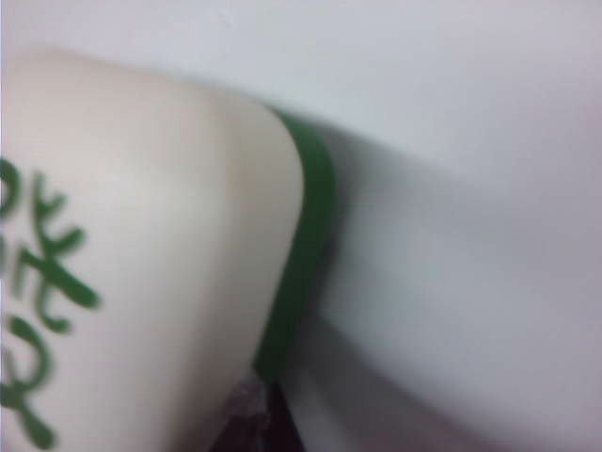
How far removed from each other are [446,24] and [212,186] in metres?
0.075

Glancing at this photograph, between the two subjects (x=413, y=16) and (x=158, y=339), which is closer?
(x=158, y=339)

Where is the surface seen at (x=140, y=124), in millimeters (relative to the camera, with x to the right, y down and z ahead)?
(-33, -20, 84)

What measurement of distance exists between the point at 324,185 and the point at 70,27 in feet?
0.503

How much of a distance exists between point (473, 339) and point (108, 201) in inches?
3.62

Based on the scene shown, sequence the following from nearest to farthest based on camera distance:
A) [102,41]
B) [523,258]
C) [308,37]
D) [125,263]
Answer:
[125,263]
[523,258]
[308,37]
[102,41]

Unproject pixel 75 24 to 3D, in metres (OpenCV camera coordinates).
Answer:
(-0.102, -0.088, 0.189)

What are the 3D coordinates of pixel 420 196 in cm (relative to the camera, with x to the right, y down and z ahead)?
(3.1, -0.8, 11.6)

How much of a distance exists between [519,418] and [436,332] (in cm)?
2.7

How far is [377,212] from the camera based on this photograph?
0.122m

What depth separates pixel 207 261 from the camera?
0.274 ft

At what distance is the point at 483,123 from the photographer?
0.354 ft

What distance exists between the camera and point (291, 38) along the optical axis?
0.434ft

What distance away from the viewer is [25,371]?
3.48 inches

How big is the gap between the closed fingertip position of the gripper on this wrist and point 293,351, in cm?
4.1

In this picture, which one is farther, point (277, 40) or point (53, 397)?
point (277, 40)

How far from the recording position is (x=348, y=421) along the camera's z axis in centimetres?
12.9

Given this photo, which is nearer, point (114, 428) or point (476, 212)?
point (114, 428)

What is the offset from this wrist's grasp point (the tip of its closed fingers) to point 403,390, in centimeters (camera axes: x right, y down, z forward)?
(3.6, 0.9, 2.4)

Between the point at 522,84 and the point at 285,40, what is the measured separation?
0.230 feet

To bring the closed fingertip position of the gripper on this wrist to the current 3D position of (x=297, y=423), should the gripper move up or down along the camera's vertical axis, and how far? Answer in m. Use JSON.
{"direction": "down", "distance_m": 0.026}

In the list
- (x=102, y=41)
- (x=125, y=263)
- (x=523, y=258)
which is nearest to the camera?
(x=125, y=263)

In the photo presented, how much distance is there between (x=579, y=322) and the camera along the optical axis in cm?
9.9

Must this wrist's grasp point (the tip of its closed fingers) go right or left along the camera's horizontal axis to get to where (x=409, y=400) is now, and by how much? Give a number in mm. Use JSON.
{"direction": "right", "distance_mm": 38}

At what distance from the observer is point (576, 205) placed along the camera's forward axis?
0.325ft

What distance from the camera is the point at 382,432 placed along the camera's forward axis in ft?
0.405

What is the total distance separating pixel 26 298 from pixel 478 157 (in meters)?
0.108
